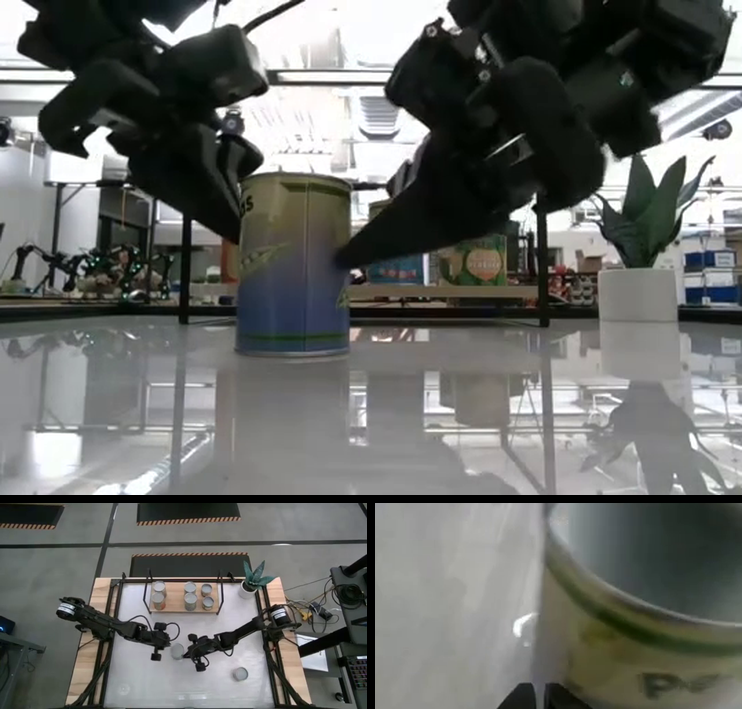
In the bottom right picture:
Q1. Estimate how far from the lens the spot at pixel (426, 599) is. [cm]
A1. About 19.9 centimeters.

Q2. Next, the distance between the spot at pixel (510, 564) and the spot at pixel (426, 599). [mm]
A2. About 53 millimeters.

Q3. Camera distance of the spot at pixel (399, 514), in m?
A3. About 0.246 meters.

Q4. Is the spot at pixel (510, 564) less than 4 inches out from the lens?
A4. No.

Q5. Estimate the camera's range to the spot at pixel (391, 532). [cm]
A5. About 23.3 centimeters.

